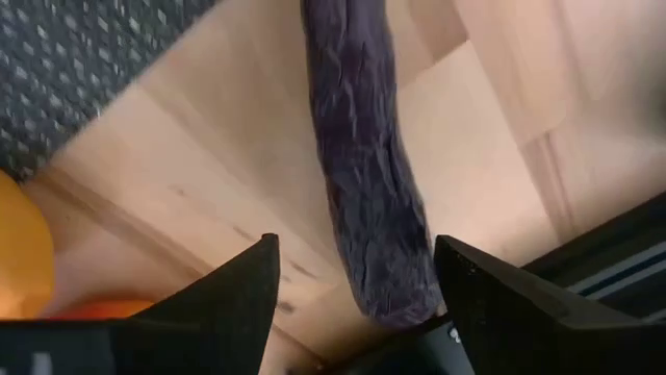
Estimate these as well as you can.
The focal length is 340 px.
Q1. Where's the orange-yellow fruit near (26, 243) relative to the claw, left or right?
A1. left

